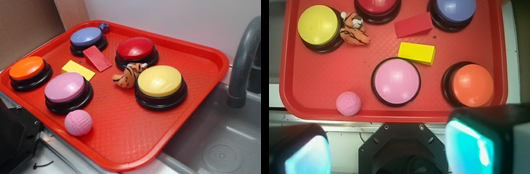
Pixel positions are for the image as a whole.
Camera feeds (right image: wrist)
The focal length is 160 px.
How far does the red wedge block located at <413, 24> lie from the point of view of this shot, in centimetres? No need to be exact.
29cm
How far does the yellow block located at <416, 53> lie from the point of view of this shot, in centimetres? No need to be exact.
28cm
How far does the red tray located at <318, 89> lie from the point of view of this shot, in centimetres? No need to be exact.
30cm
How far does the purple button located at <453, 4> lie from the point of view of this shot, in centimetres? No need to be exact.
27cm
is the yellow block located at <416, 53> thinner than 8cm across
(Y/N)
Y
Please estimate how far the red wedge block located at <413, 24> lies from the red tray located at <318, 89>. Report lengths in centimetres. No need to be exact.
21cm
